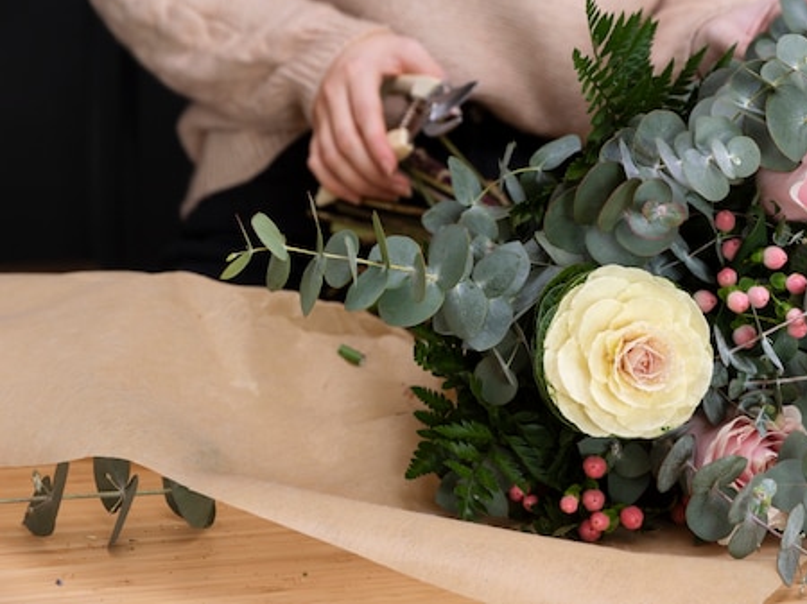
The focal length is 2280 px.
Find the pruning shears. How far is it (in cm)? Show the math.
Position in the image: (420, 113)
Edge pixels: (316, 203), (474, 83)
Size in pixels = √((474 − 316)² + (203 − 83)²) = 198 px
Actual size ≈ 15.8 cm
Depth = focal length × actual size / size in pixels = 2280 × 15.8 / 198 = 181.9 cm
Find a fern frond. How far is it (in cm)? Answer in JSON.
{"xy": [626, 74], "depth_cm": 136.7}
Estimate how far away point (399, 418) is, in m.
1.44
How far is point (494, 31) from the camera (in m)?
2.07
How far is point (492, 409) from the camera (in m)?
1.33
